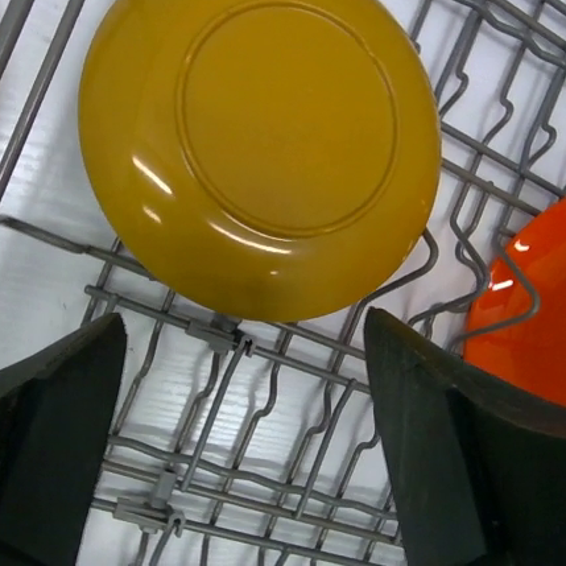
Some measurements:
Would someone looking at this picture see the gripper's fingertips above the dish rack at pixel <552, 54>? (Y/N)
N

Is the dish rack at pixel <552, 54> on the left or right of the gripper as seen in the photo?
right

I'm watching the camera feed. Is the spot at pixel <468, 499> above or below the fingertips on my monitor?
below

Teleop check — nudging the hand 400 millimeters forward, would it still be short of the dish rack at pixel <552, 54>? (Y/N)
N

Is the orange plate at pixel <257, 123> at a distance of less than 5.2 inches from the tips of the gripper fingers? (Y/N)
Y

